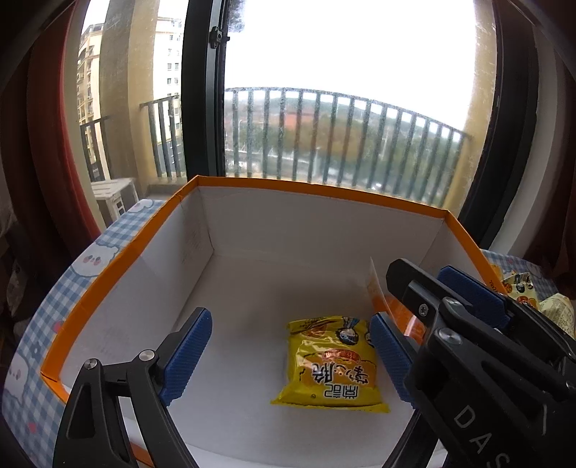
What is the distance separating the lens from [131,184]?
1.145 m

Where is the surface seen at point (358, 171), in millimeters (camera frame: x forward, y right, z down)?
(526, 172, -204)

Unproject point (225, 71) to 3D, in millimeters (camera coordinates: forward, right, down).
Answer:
(385, -158, -432)

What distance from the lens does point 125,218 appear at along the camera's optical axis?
13.78 inches

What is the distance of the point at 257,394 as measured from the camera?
15.9 cm

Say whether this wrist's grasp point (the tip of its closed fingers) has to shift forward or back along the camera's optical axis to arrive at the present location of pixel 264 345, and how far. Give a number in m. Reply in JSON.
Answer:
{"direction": "forward", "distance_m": 0.067}

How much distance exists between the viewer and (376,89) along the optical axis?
38.3cm

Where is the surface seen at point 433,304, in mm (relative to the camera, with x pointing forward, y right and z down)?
(67, 52, 19)

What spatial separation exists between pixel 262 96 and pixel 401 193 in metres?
0.437

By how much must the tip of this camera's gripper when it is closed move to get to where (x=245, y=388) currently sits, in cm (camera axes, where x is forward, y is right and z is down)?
(3.1, -3.9, 8.3)

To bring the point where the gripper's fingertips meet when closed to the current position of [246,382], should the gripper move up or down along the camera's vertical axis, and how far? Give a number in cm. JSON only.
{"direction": "down", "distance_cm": 8.0}

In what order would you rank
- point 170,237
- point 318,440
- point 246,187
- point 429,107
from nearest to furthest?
point 318,440 → point 170,237 → point 246,187 → point 429,107

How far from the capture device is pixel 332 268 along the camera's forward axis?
27.4 centimetres

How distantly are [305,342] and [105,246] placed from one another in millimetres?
361

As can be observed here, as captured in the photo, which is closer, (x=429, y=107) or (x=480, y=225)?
(x=429, y=107)

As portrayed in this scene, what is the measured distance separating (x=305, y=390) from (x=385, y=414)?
8.7 centimetres

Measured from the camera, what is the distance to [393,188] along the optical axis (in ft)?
1.762

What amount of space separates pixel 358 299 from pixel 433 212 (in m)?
0.134

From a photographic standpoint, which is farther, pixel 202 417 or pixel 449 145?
pixel 449 145

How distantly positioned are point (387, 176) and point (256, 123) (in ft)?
1.179

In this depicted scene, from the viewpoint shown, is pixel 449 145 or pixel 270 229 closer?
pixel 270 229

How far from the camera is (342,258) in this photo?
0.263 meters

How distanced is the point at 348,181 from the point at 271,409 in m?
0.534

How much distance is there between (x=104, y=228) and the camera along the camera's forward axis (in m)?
0.904

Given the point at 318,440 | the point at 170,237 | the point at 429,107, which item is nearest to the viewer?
the point at 318,440

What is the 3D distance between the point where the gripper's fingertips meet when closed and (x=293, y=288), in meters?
0.126

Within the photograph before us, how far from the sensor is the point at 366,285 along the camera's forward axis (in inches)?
10.39
